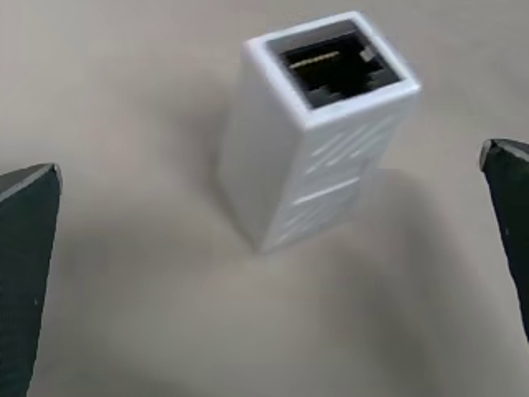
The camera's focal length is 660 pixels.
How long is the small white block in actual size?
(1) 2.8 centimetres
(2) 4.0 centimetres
2

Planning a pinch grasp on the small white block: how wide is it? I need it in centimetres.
2.4 centimetres

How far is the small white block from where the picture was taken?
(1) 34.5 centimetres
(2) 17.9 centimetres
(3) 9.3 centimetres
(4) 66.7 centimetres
3

